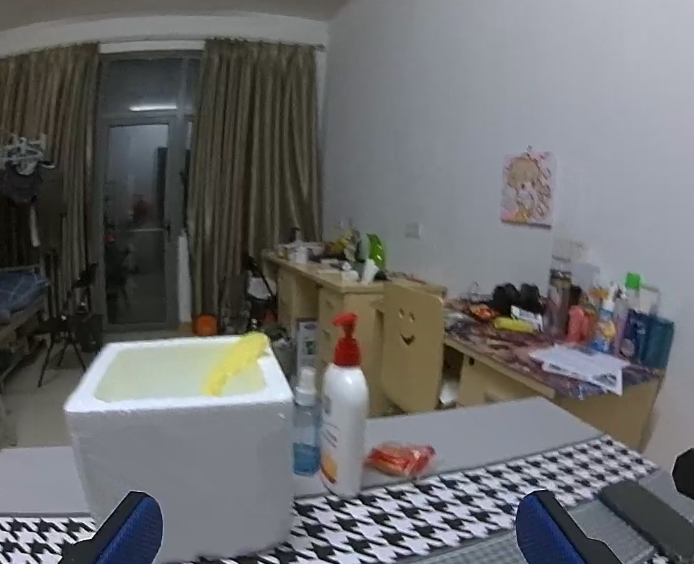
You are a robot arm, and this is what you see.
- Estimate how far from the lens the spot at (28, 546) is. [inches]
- 10.8 inches
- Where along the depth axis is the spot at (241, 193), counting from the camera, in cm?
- 374.1 centimetres
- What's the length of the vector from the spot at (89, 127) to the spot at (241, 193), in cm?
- 155.9 centimetres
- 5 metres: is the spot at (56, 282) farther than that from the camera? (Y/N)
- N
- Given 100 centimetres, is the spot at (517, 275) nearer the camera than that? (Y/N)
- N
